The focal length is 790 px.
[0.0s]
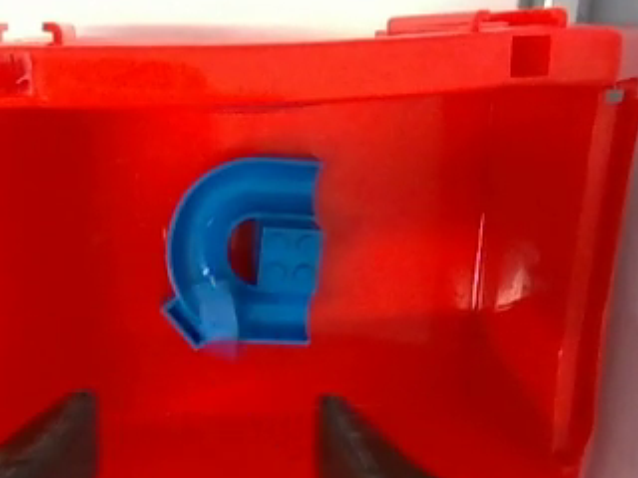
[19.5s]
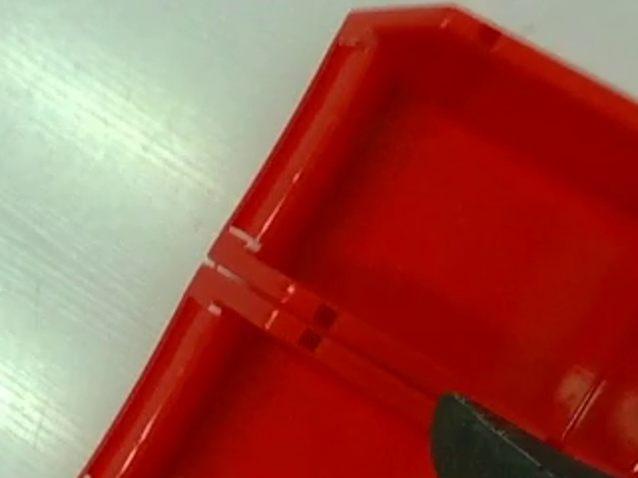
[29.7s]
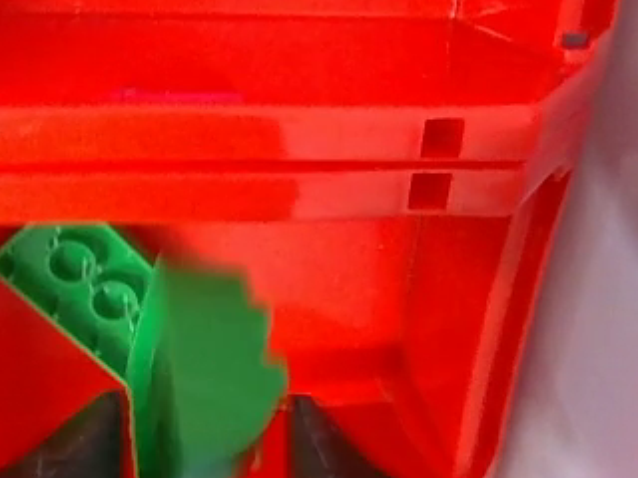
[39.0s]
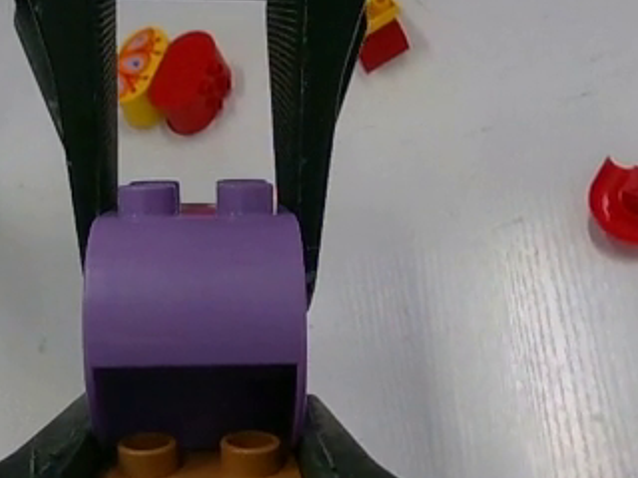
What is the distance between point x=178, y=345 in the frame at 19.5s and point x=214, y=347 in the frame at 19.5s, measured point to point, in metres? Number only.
0.015
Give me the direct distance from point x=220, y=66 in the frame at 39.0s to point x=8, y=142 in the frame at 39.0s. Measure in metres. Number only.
0.184
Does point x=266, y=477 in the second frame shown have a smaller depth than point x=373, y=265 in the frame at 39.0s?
Yes
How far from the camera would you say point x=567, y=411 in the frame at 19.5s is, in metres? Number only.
0.342
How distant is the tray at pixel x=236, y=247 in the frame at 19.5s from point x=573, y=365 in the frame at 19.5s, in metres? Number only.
0.154
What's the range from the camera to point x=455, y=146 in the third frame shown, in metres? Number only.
0.138
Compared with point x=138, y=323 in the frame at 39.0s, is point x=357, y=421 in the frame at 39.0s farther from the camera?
Yes
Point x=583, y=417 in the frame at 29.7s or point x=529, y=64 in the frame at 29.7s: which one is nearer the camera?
point x=529, y=64 in the frame at 29.7s
